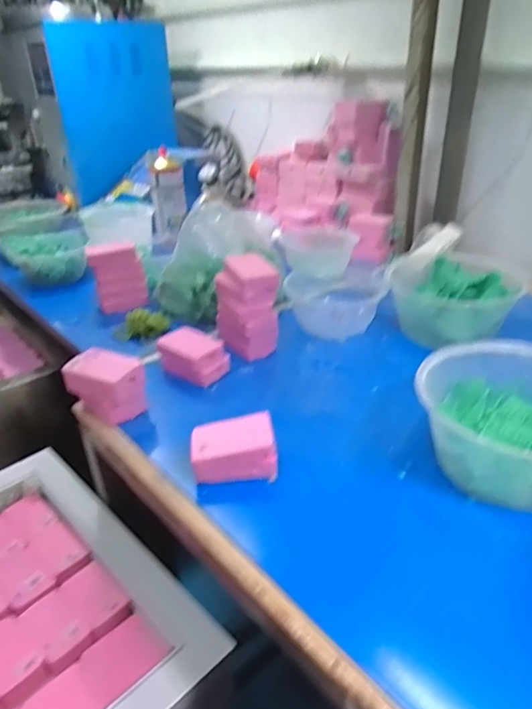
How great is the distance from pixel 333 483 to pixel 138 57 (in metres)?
1.052

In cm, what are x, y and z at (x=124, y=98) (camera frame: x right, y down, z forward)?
(-30.8, -55.9, 111.0)

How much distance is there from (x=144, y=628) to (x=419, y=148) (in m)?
0.798

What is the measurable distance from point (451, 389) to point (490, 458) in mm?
92

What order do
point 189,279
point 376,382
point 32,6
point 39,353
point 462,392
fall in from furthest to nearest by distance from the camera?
point 32,6, point 39,353, point 189,279, point 376,382, point 462,392

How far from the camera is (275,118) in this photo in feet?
3.853

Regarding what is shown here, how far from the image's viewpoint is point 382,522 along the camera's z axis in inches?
16.28

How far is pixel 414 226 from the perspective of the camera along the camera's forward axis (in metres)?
0.925

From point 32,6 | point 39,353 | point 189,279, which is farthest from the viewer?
point 32,6

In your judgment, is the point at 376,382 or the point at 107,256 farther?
the point at 107,256

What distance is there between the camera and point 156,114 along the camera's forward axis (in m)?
1.179

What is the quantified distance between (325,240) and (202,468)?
565 mm

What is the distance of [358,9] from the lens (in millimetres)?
985

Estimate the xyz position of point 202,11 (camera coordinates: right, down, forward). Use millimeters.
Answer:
(-145, -785, 1163)

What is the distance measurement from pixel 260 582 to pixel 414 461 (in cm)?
18.2

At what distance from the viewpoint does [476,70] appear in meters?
0.770

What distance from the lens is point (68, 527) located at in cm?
62.1

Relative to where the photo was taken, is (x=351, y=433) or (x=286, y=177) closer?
(x=351, y=433)

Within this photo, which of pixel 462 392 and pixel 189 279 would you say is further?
pixel 189 279

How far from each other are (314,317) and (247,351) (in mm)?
125

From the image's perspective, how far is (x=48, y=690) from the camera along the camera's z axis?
0.467m

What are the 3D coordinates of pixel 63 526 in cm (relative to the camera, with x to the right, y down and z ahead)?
(-24.7, 21.0, 62.0)

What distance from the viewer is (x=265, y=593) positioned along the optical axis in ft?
1.132
